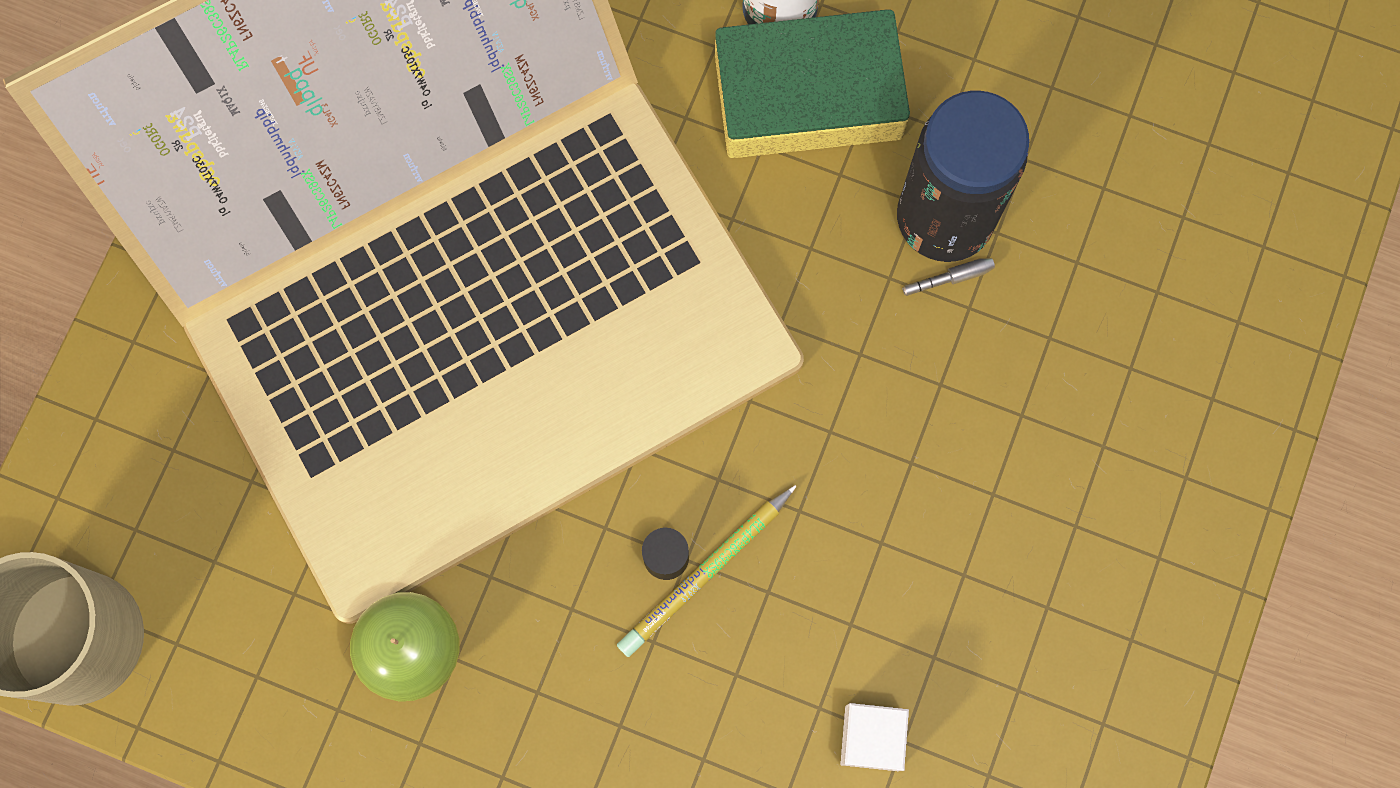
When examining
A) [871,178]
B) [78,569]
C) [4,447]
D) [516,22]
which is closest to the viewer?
[78,569]

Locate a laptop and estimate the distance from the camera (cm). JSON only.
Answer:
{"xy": [414, 257], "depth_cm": 103.1}

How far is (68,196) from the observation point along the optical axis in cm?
174.0

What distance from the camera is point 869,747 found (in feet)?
3.093

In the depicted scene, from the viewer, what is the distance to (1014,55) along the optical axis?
107.3 centimetres

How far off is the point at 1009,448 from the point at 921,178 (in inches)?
6.99

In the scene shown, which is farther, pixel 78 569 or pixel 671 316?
pixel 671 316

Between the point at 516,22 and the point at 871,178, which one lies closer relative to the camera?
the point at 516,22

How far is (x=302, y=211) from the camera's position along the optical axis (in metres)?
1.008

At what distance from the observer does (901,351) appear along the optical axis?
1.030m

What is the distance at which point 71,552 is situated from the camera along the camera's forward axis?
1.003m

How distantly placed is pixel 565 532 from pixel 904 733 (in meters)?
0.227

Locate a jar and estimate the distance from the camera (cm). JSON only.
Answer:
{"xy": [962, 175], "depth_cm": 91.6}

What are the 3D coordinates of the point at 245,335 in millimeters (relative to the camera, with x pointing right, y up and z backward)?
(-271, 35, -1020)

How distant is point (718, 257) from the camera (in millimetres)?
1031

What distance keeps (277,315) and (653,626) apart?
292 mm

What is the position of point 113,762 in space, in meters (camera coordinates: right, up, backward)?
(-0.552, -0.347, -1.611)

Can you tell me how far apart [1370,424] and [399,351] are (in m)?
1.070

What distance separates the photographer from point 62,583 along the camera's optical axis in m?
0.995
